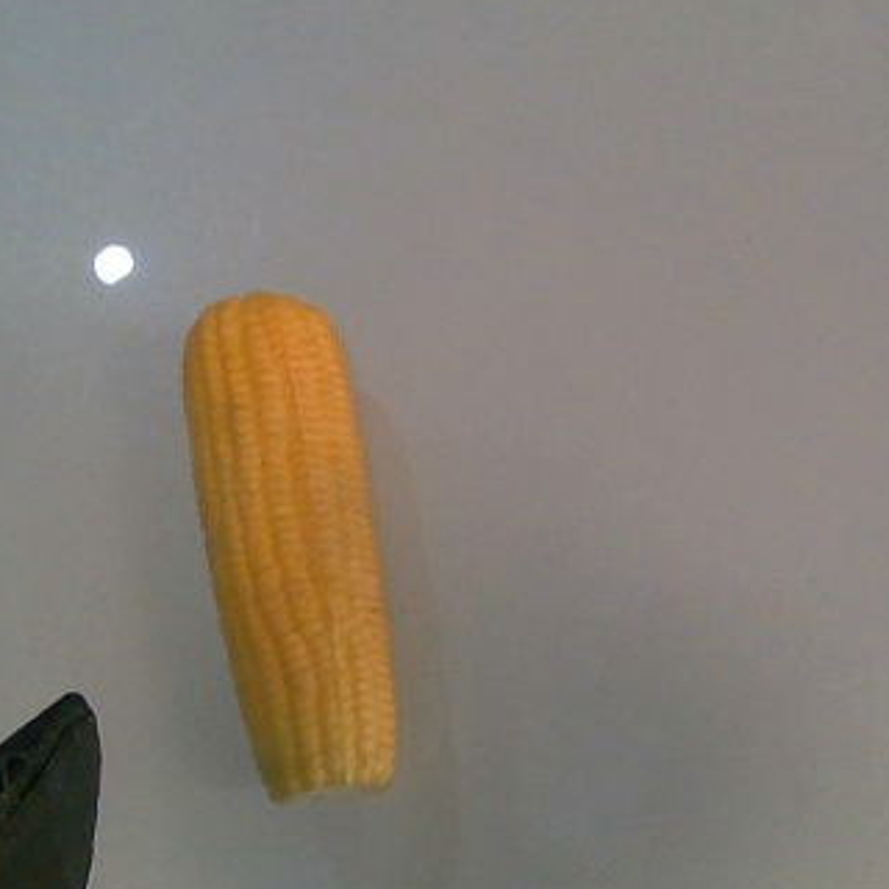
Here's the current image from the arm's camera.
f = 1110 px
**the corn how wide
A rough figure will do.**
49mm

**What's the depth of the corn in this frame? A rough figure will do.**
300mm

